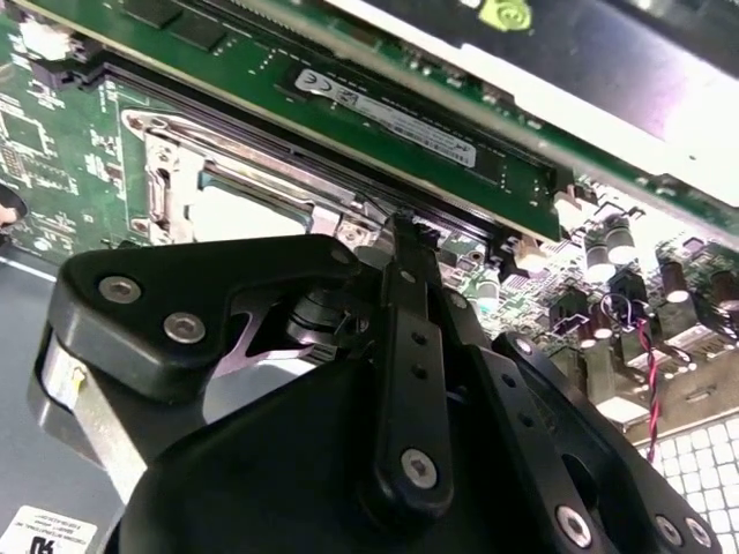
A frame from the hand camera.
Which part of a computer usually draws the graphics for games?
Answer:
The graphics card (GPU)
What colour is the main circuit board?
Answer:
Green
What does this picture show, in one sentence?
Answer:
It shows a black robotic gripper working over the motherboard of an open computer.
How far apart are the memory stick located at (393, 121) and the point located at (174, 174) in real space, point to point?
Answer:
about 8.7 cm
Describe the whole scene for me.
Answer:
A black robotic gripper with metal screws reaches over a green circuit board inside what looks like a computer case. A memory module with a white label sits in a slot across the upper part of the view, near a metal socket frame. Capacitors, a twisted pair of wires and a metal mesh panel can be seen on the right.
